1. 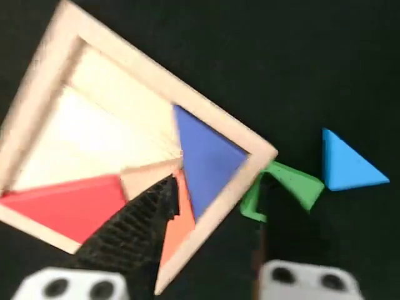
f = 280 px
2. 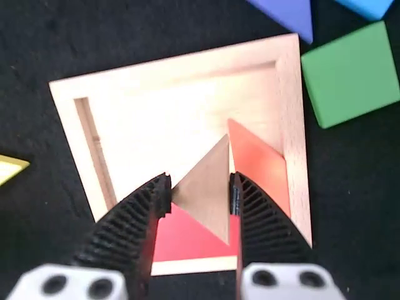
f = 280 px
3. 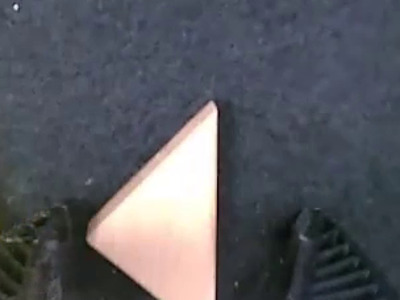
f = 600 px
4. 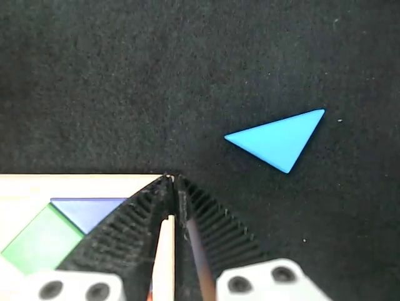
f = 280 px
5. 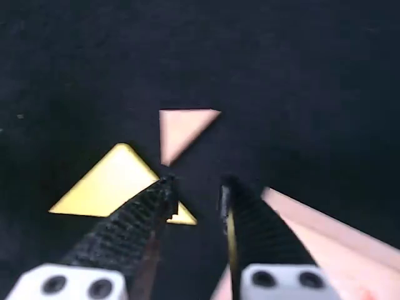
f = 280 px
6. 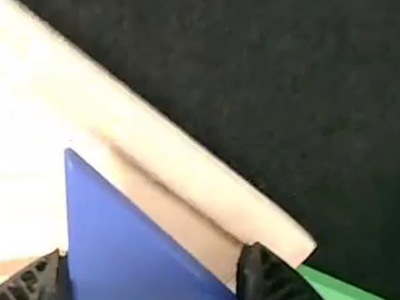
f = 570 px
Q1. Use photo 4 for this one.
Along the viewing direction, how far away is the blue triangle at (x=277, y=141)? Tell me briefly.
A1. Looks like 13.7 cm.

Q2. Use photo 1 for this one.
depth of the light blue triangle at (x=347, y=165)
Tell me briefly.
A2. 15.9 cm from the camera.

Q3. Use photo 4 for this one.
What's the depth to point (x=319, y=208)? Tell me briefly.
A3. I'd say 14.5 cm.

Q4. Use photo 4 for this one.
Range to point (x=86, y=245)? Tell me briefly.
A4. It's 8.8 cm away.

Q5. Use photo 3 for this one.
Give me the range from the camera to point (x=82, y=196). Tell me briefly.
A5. 12.4 cm from the camera.

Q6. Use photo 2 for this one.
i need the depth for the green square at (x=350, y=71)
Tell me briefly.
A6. Approximately 13.0 cm.

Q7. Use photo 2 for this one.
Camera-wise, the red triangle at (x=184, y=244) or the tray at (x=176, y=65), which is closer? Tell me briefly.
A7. Pretty sure it's the tray.

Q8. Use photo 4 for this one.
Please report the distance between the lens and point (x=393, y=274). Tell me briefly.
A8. Maybe 14.8 cm.

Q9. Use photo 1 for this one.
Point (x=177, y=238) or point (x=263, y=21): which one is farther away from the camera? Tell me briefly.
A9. Point (x=177, y=238) is further.

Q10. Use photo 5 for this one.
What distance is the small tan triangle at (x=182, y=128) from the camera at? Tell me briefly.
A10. Approximately 19.4 cm.

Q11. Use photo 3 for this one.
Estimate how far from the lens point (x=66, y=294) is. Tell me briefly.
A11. I'd estimate 13.2 cm.

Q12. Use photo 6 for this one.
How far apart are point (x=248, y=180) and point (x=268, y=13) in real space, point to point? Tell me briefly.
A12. They're about 3.7 cm apart.

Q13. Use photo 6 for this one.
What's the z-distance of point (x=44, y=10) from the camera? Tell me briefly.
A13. I'd say 11.4 cm.

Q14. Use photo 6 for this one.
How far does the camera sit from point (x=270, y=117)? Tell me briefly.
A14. About 12.8 cm.

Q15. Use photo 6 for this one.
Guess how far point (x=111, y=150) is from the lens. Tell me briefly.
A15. 12.2 cm from the camera.

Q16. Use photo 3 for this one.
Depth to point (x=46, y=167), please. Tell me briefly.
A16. About 12.1 cm.

